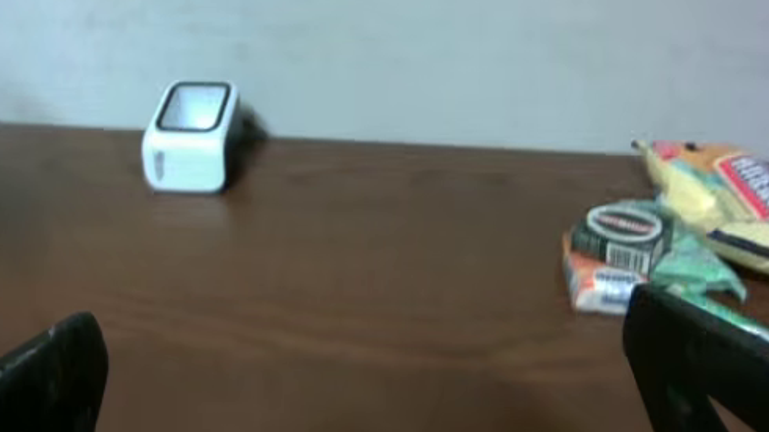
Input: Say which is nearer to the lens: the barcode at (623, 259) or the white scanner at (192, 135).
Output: Looks like the barcode.
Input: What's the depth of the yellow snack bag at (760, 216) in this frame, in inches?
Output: 17.1 in.
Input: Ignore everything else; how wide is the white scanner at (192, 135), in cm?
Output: I'd put it at 9.2 cm.
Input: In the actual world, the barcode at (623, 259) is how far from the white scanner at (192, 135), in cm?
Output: That's roughly 41.7 cm.
